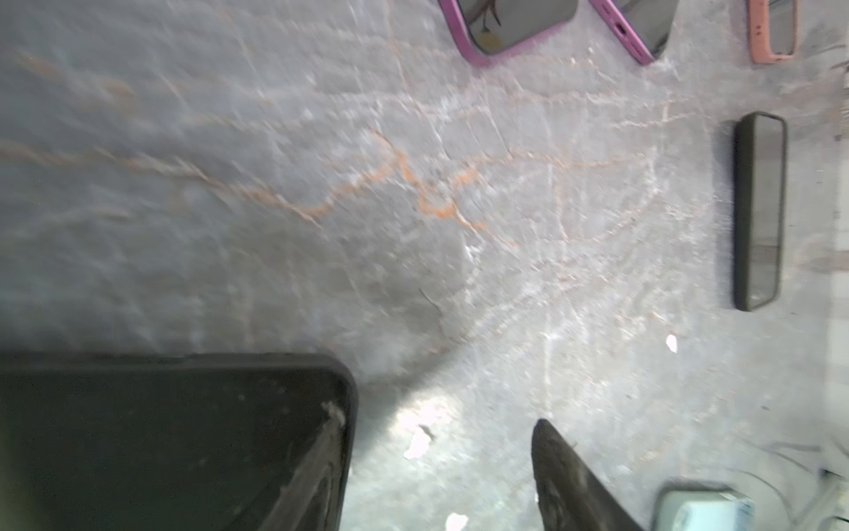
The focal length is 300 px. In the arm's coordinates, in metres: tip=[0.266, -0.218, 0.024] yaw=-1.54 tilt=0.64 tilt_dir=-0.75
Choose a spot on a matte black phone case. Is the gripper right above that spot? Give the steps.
Matte black phone case: pixel (748, 213)
Spot straight below the gripper: (407, 405)
Offset right in the image: about 0.290 m
Offset up in the image: about 0.082 m
Image right, in the arm's axes = (cos(yaw), sin(yaw)) = (cos(-1.54), sin(-1.54)) = (0.031, -1.000)
Image up, in the arm's axes = (-sin(yaw), cos(yaw)) = (1.000, 0.031)
Move = offset right * image right + offset up * image up = 0.290 * (0.031, -1.000) + 0.082 * (1.000, 0.031) = (0.091, -0.287) m
Goal = tip + move = (0.266, -0.218) + (0.091, -0.287) = (0.357, -0.505) m
Length of the move = sqrt(0.091^2 + (-0.287)^2) = 0.301 m
Lined up (within 0.02 m)? 0.301 >= 0.02, so no
